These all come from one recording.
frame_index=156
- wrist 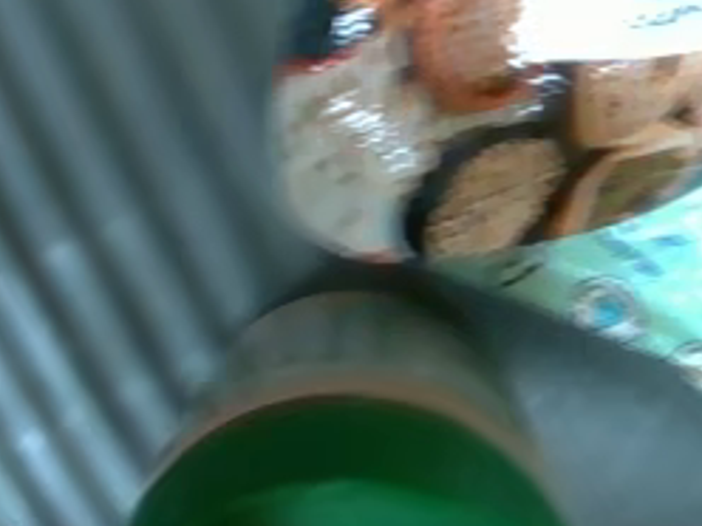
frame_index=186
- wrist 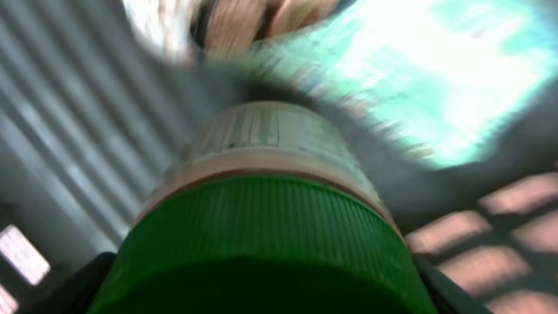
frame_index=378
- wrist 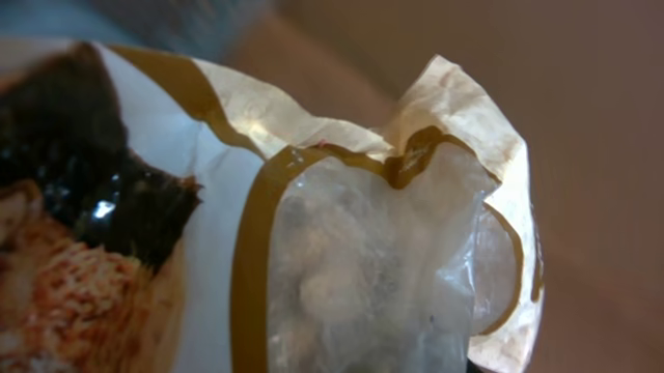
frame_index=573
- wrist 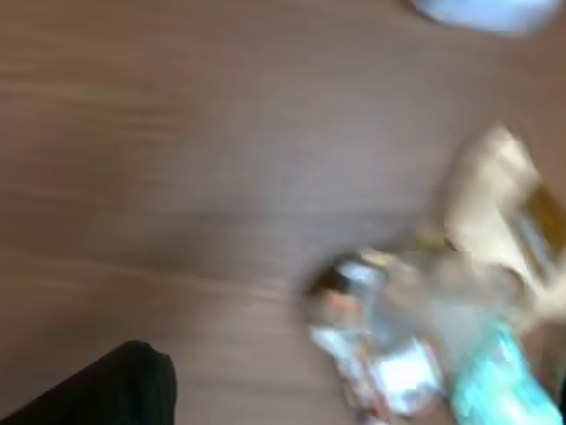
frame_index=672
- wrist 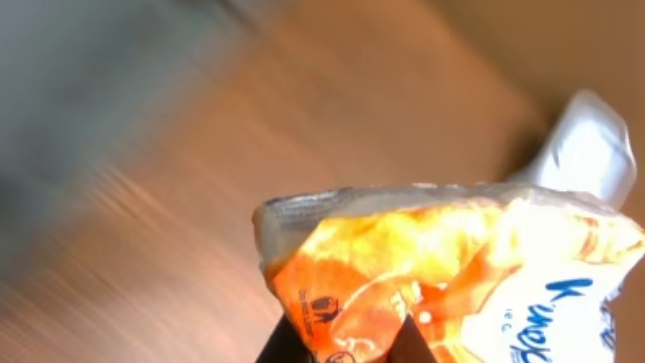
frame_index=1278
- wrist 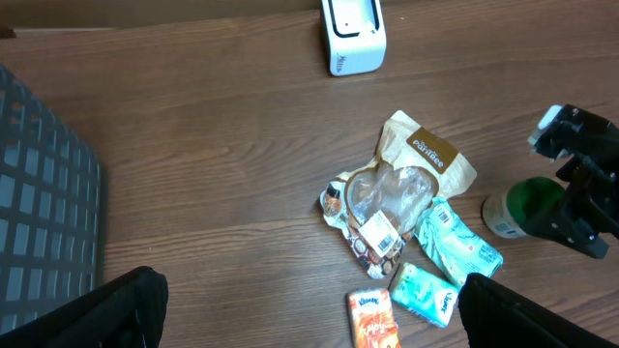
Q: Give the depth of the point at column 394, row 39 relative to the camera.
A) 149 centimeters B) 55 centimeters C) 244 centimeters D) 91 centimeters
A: B)
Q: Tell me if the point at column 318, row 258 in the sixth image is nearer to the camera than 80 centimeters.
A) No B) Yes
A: B)
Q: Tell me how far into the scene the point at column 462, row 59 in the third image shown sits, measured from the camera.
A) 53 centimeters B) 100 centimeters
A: A)
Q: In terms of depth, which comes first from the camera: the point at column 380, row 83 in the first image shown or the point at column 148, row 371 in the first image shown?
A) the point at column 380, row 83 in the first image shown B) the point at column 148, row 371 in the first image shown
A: A)
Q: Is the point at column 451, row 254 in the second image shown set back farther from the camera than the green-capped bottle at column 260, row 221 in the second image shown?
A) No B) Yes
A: B)
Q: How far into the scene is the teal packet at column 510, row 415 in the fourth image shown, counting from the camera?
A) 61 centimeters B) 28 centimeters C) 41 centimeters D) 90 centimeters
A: C)
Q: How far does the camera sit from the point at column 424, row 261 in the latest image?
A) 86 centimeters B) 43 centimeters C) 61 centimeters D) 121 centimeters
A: B)
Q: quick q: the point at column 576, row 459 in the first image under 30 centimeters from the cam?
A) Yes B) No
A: A)
